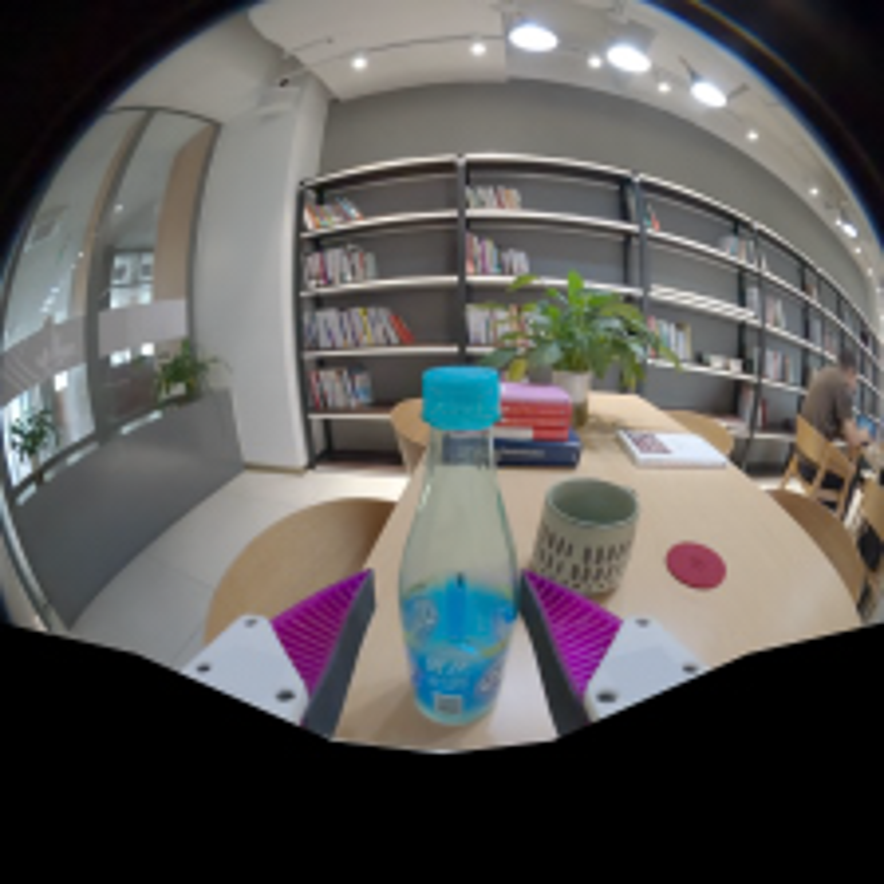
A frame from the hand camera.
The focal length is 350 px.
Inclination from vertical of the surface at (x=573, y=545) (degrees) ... 3°
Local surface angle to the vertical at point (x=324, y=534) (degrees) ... 19°
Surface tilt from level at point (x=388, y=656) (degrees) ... 0°
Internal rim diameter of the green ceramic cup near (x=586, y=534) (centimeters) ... 8.9 cm
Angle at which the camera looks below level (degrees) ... 20°
